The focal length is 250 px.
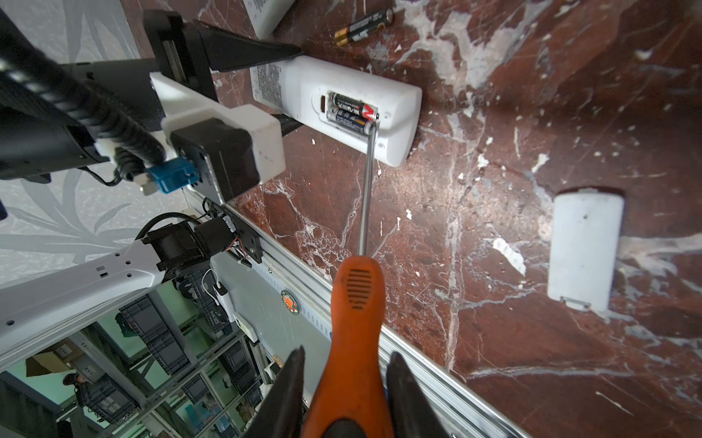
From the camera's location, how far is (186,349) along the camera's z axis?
7.789 ft

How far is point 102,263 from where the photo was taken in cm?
35.7

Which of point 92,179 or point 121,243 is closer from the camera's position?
point 92,179

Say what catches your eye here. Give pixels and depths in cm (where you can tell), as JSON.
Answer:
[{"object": "white cover", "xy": [585, 246], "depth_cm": 12.8}, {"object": "screwdriver", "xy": [355, 303]}]

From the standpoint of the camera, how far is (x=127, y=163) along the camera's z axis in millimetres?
110

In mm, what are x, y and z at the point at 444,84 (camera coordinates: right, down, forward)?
(61, -77, 148)

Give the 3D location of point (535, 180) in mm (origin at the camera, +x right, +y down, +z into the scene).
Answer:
(107, -21, 137)

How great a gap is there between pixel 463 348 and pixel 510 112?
18.6 centimetres

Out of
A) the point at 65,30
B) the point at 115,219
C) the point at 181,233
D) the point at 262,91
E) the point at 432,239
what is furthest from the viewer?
the point at 115,219

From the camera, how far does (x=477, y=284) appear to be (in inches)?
7.39

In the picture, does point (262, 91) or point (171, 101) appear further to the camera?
point (262, 91)

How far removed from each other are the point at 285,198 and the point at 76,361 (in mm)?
2575

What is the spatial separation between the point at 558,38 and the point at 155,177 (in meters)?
0.19

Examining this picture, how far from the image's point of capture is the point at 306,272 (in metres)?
0.38

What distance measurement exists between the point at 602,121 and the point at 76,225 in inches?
34.77

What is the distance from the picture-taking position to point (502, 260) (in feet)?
0.55

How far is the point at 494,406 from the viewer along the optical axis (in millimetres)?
225

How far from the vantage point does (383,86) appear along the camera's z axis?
0.519 feet
